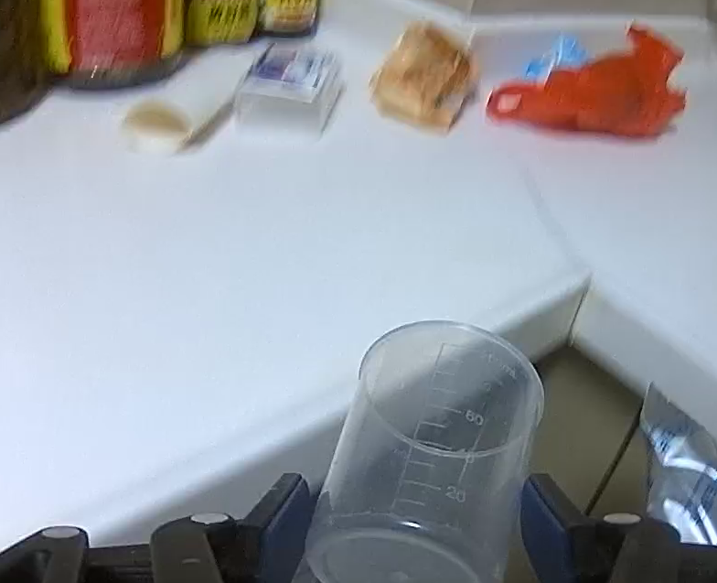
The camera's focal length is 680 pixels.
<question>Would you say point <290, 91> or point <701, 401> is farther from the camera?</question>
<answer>point <290, 91></answer>
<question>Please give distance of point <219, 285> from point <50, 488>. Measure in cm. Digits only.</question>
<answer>12.1</answer>
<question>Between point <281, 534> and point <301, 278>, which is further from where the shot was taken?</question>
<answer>point <301, 278></answer>
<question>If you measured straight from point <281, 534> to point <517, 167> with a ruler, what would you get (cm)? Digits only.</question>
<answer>34.2</answer>
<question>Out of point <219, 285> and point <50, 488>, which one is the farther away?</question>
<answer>point <219, 285></answer>
